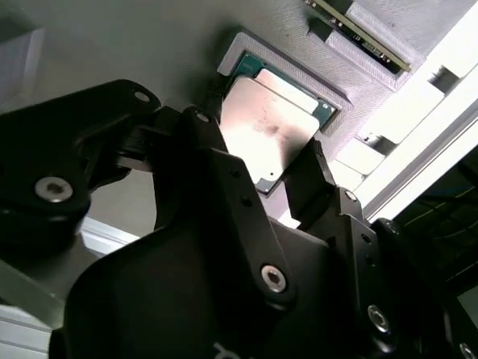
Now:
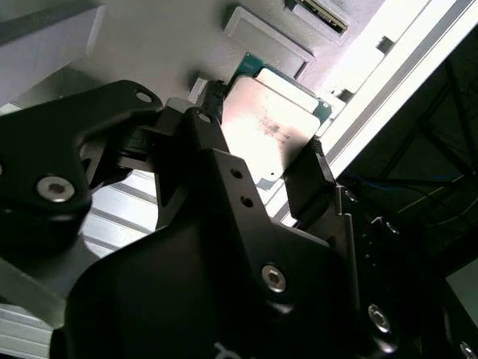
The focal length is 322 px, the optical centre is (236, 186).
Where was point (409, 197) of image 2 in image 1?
[416, 209]
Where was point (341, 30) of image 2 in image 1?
[398, 69]
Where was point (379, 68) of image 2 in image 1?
[434, 112]
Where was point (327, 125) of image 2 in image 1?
[357, 182]
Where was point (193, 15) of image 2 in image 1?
[173, 42]
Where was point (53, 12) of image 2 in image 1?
out of view
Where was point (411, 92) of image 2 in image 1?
[475, 142]
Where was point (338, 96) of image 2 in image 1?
[374, 147]
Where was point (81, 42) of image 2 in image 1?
[7, 82]
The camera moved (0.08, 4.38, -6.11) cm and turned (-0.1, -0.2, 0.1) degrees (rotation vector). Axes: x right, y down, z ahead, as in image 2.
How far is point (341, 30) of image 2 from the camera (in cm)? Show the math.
Match in image 1: (398, 69)
Lens distortion: small
Without the rotation = (398, 69) rotated by (0.1, 0.2, -0.1) degrees = (399, 68)
Parallax in x = 399 - 341 = 58 px
Pixels from centre = 399 - 236 = 163 px
Depth = (focal length * move right - pixels from centre * move ahead) / parallax = (322 * 0.08 - 163 * (-6.11)) / 58 = (25.76 - (-995.93)) / 58 = 1021.69 / 58 = 17.6 cm
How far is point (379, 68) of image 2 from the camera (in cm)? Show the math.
Match in image 1: (434, 112)
Lens distortion: small
Without the rotation = (434, 112) rotated by (0.1, 0.2, -0.1) degrees = (436, 111)
Parallax in x = 436 - 379 = 57 px
Pixels from centre = 436 - 236 = 200 px
Depth = (focal length * move right - pixels from centre * move ahead) / parallax = (322 * 0.08 - 200 * (-6.11)) / 57 = (25.76 - (-1222)) / 57 = 1247.76 / 57 = 21.9 cm
